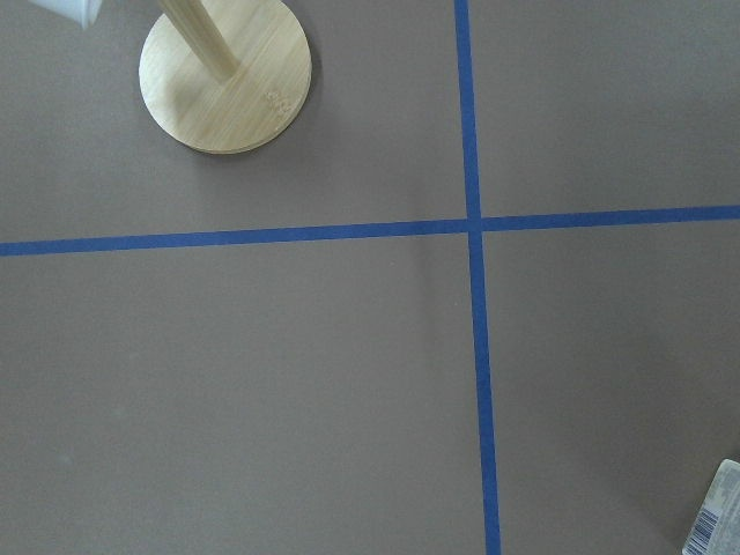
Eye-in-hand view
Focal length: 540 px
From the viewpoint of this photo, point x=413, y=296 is 0.38 m away.
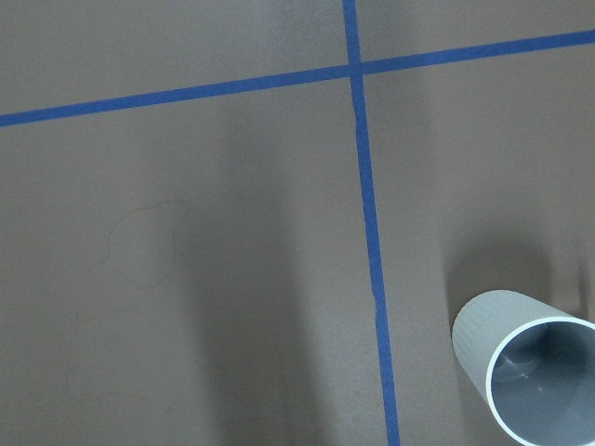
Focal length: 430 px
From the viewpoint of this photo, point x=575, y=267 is 0.34 m away.
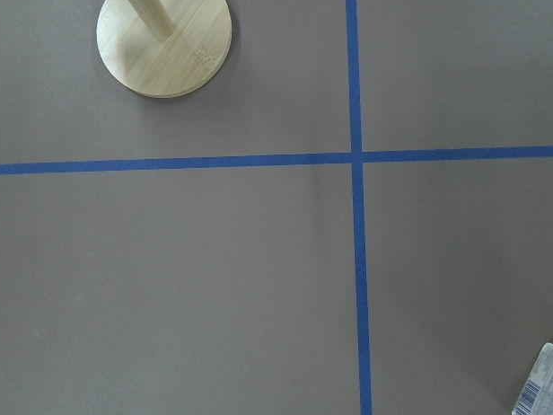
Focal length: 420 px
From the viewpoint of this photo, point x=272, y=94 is 0.39 m away.
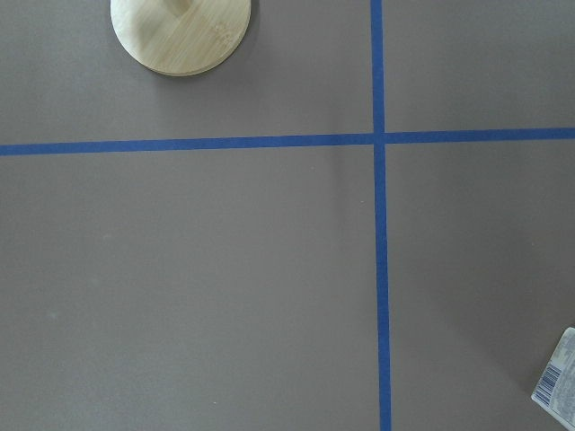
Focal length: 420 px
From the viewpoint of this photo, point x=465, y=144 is 0.36 m away.
